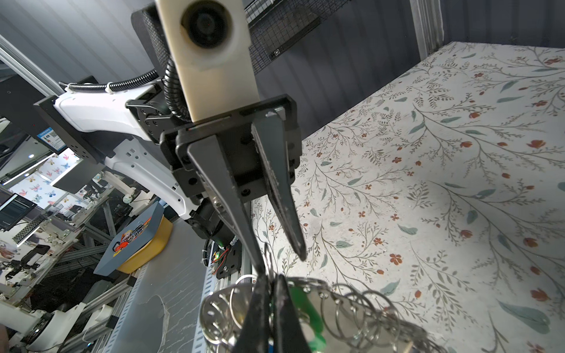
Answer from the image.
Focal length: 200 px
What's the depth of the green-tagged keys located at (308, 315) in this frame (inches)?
3.7 in
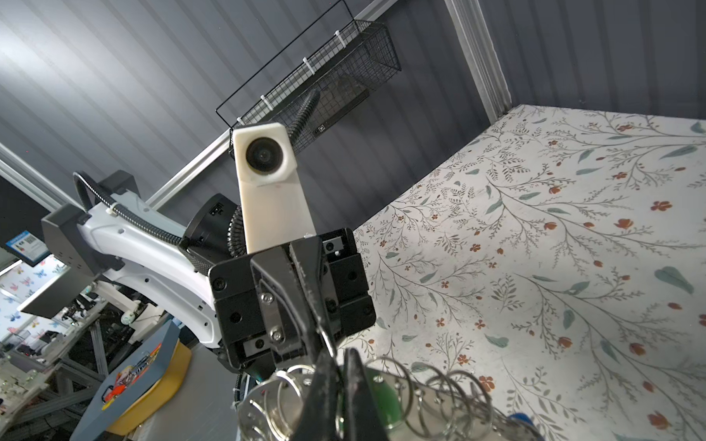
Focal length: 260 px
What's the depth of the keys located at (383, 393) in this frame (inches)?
4.5 in
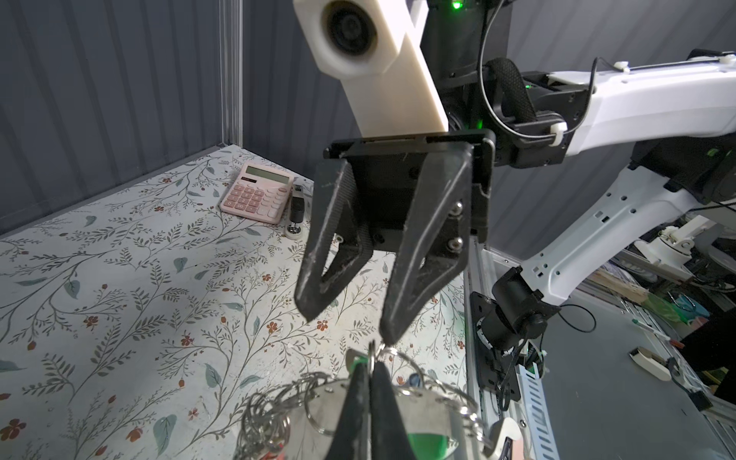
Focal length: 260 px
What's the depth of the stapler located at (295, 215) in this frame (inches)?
20.2 in
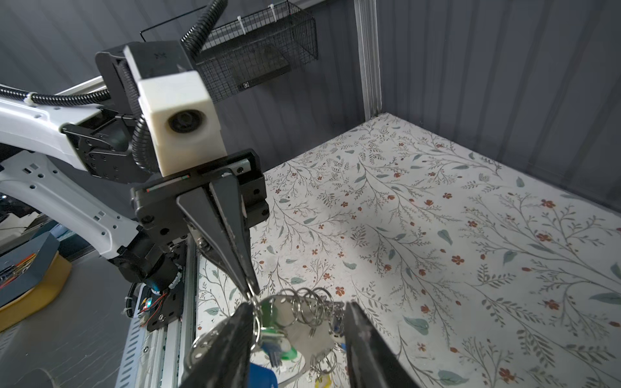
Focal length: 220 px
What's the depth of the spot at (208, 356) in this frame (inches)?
2.5 in
